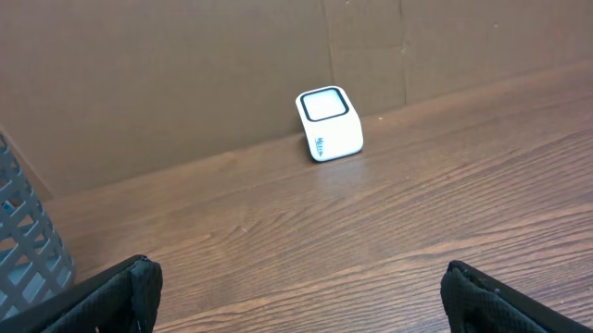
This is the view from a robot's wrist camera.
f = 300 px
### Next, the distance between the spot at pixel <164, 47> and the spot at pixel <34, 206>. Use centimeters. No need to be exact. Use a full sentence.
The spot at pixel <164, 47> and the spot at pixel <34, 206> sit about 36 cm from each other.

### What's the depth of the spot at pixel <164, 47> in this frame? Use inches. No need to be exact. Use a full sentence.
The spot at pixel <164, 47> is at a depth of 21 in.

